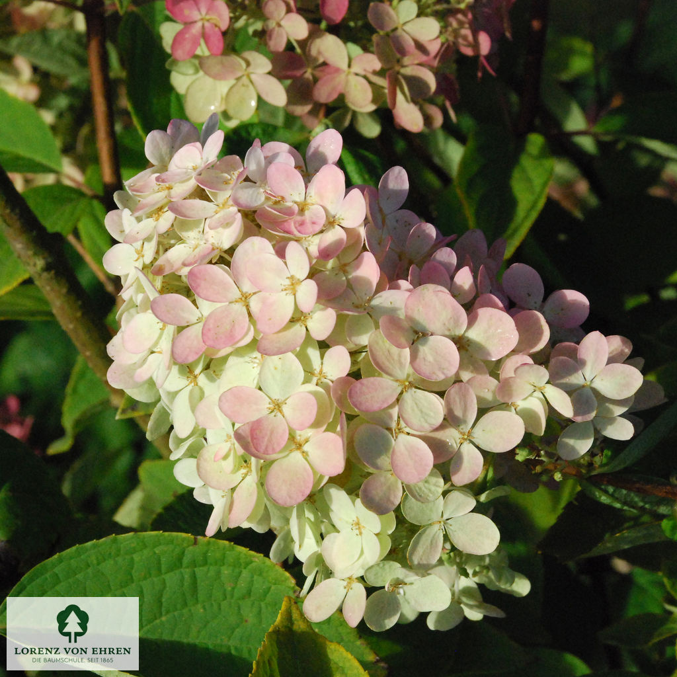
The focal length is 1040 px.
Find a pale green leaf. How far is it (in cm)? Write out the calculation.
Location: (79, 403)
Endpoints: (59, 453), (91, 370)
Size in pixels = √((91 − 59)² + (453 − 370)²) = 89 px
True size ≈ 4.2 cm
Distance from the camera = focal length × true size ÷ size in pixels = 1040 × 4.2 ÷ 89 = 49.1 cm
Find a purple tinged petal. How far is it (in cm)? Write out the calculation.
Location: (566, 309)
Endpoints: (543, 310), (589, 307)
Size in pixels = √((589 − 543)² + (310 − 307)²) = 46 px
True size ≈ 1.5 cm
Distance from the camera = focal length × true size ÷ size in pixels = 1040 × 1.5 ÷ 46 = 33.9 cm
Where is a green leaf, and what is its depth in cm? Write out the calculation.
Location: (503, 182)
Endpoints: (503, 129), (506, 255)
Size in pixels = √((506 − 503)² + (255 − 129)²) = 126 px
True size ≈ 5.5 cm
Distance from the camera = focal length × true size ÷ size in pixels = 1040 × 5.5 ÷ 126 = 45.4 cm
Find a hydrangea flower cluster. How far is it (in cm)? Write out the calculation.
Location: (350, 370)
Endpoints: (128, 190), (526, 579)
Size in pixels = √((526 − 128)² + (579 − 190)²) = 557 px
True size ≈ 16.9 cm
Distance from the camera = focal length × true size ÷ size in pixels = 1040 × 16.9 ÷ 557 = 31.6 cm
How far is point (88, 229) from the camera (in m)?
0.469
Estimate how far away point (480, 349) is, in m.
0.314
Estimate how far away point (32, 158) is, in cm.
49.4
